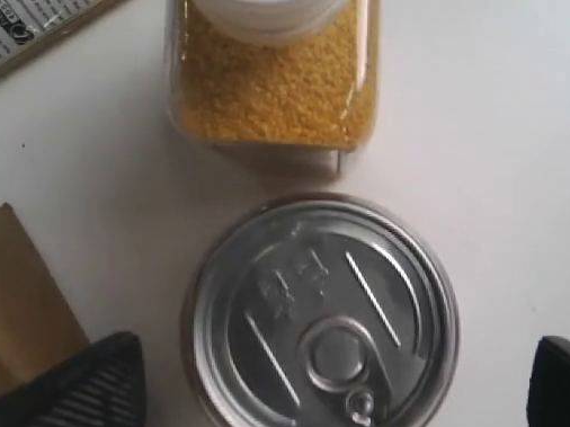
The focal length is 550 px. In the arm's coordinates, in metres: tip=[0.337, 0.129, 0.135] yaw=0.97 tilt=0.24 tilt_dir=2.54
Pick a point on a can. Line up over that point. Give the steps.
Can: at (320, 326)
Where the gripper would land: (333, 360)
Error right in the picture ≈ -0.003 m
Error up in the picture ≈ 0.009 m
Picture right, in the arm's axes = (cos(yaw), sin(yaw)) = (cos(0.97), sin(0.97)) = (0.565, 0.825)
Picture up, in the arm's axes = (-sin(yaw), cos(yaw)) = (-0.825, 0.565)
Move = error right × picture right + error up × picture up = -0.003 × (0.565, 0.825) + 0.009 × (-0.825, 0.565) = (-0.009, 0.003) m
Goal = tip + move = (0.337, 0.129) + (-0.009, 0.003) = (0.328, 0.132) m
Length of the move = √((-0.009)² + 0.003²) = 0.009 m
Lined up before the move (within 0.02 m)? 0.009 < 0.02, so yes
